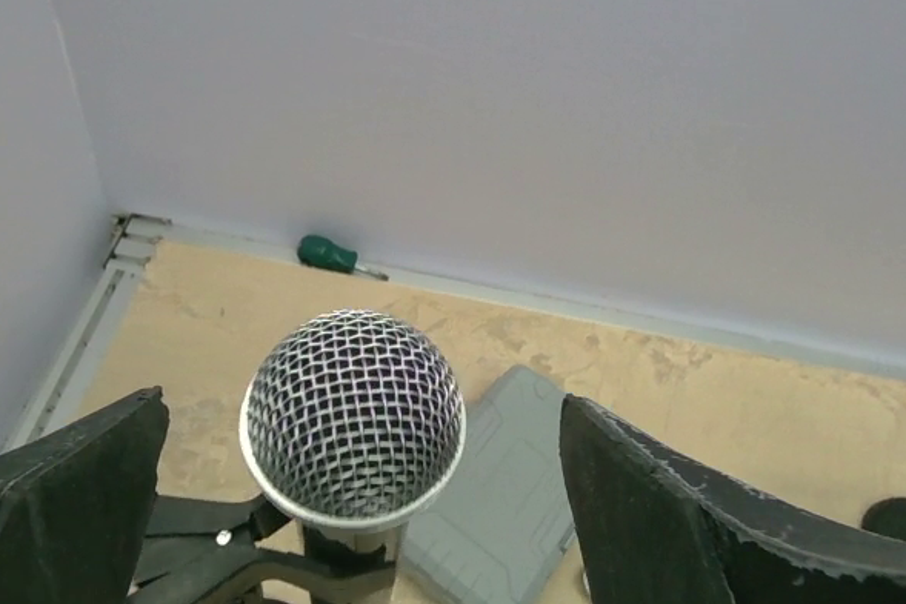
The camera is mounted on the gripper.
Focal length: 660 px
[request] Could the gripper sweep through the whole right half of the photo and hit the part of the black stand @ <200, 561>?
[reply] no
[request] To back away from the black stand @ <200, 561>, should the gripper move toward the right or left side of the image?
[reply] right
